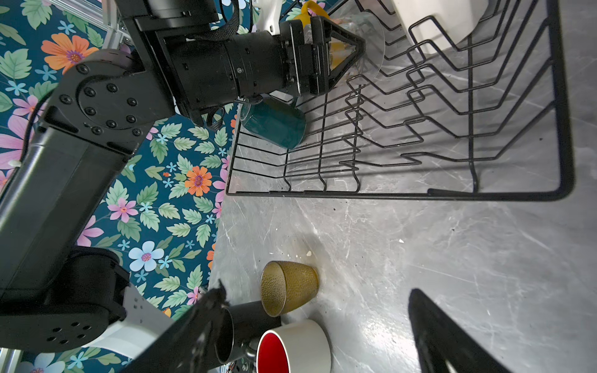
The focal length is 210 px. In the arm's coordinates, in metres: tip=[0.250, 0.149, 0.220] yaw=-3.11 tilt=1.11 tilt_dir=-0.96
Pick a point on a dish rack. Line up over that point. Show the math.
Dish rack: at (455, 127)
Where the gripper would land: (453, 280)
Gap right in the picture ≈ 0.040 m
Gap up in the picture ≈ 0.158 m
Picture right, in the arm's axes = (cos(yaw), sin(yaw)) = (cos(-3.11), sin(-3.11)) = (-1.000, -0.032)
Picture up, in the arm's axes = (-sin(yaw), cos(yaw)) = (0.032, -1.000)
Move = gap right × picture right + gap up × picture up = 0.040 × (-1.000, -0.032) + 0.158 × (0.032, -1.000) = (-0.035, -0.159) m
New position = tip + move = (0.250, 0.149) + (-0.035, -0.159) = (0.215, -0.010) m
Length of the move = √((-0.035)² + (-0.159)²) = 0.163 m
Lined up before moving (within 0.02 m)? 0.163 ≥ 0.02, so no
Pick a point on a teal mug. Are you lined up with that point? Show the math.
Teal mug: at (272, 119)
Where the gripper would land: (453, 280)
Gap right in the picture ≈ -0.203 m
Gap up in the picture ≈ 0.252 m
Picture right, in the arm's axes = (cos(yaw), sin(yaw)) = (cos(-3.11), sin(-3.11)) = (-1.000, -0.032)
Picture up, in the arm's axes = (-sin(yaw), cos(yaw)) = (0.032, -1.000)
Move = gap right × picture right + gap up × picture up = -0.203 × (-1.000, -0.032) + 0.252 × (0.032, -1.000) = (0.211, -0.246) m
New position = tip + move = (0.250, 0.149) + (0.211, -0.246) = (0.461, -0.097) m
Length of the move = √(0.211² + (-0.246)²) = 0.324 m
Lined up (within 0.02 m)? 0.324 ≥ 0.02, so no
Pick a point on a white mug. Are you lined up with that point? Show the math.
White mug: at (293, 350)
Where the gripper would land: (453, 280)
Gap right in the picture ≈ -0.186 m
Gap up in the picture ≈ -0.082 m
Picture right, in the arm's axes = (cos(yaw), sin(yaw)) = (cos(-3.11), sin(-3.11)) = (-1.000, -0.032)
Picture up, in the arm's axes = (-sin(yaw), cos(yaw)) = (0.032, -1.000)
Move = gap right × picture right + gap up × picture up = -0.186 × (-1.000, -0.032) + (-0.082) × (0.032, -1.000) = (0.183, 0.088) m
New position = tip + move = (0.250, 0.149) + (0.183, 0.088) = (0.433, 0.237) m
Length of the move = √(0.183² + 0.088²) = 0.203 m
Lined up (within 0.02 m)? 0.203 ≥ 0.02, so no
